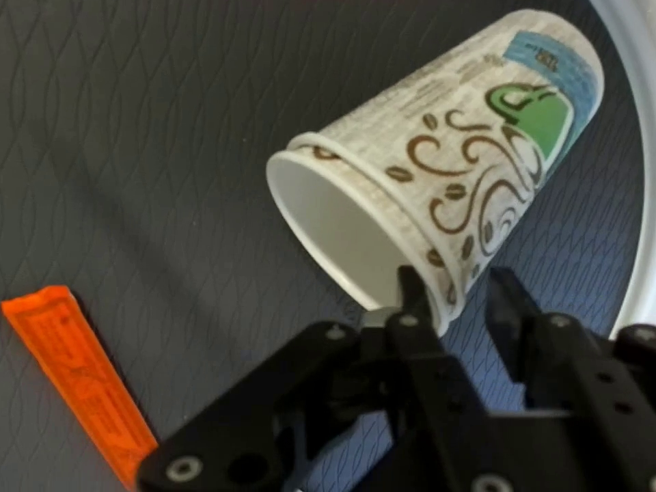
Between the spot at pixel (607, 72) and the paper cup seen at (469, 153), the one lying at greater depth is the spot at pixel (607, 72).
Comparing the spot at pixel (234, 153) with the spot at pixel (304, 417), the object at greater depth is the spot at pixel (234, 153).
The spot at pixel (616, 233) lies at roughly 31.4 centimeters from the camera.
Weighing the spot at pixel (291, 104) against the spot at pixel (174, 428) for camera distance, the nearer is the spot at pixel (291, 104).
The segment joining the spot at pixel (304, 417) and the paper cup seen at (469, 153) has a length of 9.4 centimeters.
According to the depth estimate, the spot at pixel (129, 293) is 23.0 centimeters from the camera.
